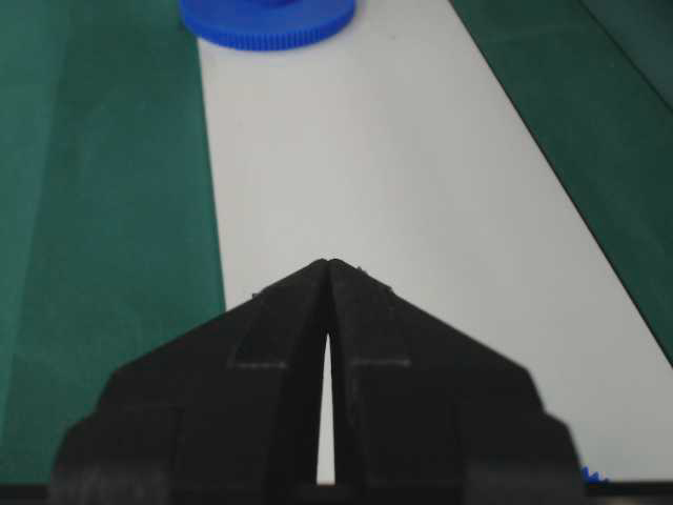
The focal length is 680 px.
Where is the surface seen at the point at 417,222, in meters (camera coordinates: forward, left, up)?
(0.408, -0.051, 0.024)

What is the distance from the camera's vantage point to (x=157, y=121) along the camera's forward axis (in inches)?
18.73

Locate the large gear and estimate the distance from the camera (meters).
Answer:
(268,21), 0.529 meters

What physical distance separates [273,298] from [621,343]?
0.283 m

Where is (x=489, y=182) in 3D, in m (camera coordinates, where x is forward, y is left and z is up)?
(0.430, -0.099, 0.050)

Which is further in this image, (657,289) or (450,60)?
(450,60)

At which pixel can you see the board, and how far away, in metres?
[400,158], 0.446 metres

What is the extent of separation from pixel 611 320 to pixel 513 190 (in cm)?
10.5

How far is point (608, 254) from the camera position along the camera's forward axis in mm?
396

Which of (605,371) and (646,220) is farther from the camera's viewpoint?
(646,220)

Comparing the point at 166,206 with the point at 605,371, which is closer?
the point at 605,371

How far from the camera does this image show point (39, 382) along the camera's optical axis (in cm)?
34.0

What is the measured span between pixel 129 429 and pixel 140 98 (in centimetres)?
45.9

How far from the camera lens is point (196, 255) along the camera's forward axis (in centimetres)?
39.5

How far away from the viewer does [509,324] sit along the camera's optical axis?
1.175 ft

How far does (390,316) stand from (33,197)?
38.0cm

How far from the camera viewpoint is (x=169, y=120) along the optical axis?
0.477 m

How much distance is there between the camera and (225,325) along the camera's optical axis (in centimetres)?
10.3

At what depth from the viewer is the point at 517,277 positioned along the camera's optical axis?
37.9 cm
